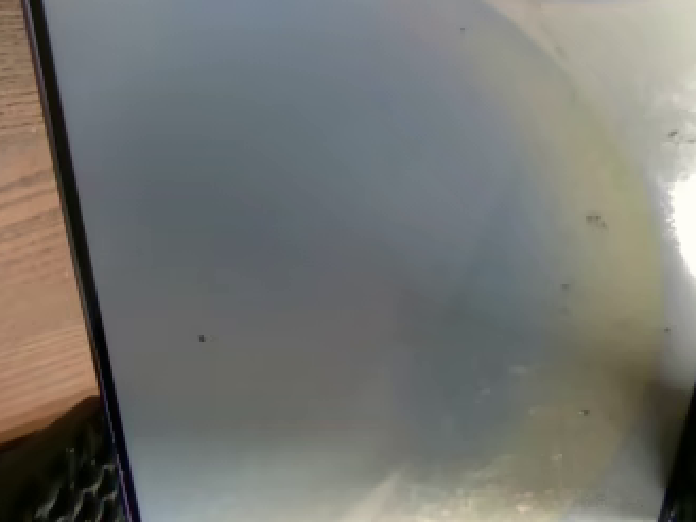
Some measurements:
left/right + up/down from the gripper's centerline to the phone seen at [421, 30]
right 0.6 cm, up 5.7 cm
The phone seen at [421, 30] — depth?
~6.8 cm
